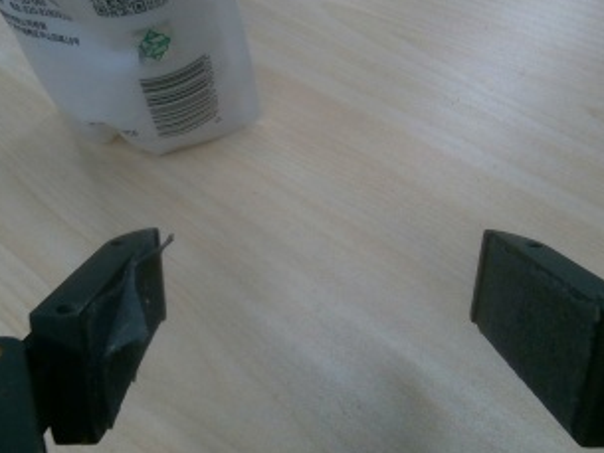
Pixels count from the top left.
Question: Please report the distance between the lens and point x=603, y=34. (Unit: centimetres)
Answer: about 21.9 cm

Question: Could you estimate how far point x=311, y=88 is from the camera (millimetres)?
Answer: about 197 mm

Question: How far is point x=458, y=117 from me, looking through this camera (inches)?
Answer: about 7.3 in

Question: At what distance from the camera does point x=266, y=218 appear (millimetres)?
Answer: about 156 mm

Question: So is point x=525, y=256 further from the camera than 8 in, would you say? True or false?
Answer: false

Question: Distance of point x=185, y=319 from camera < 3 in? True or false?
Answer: false

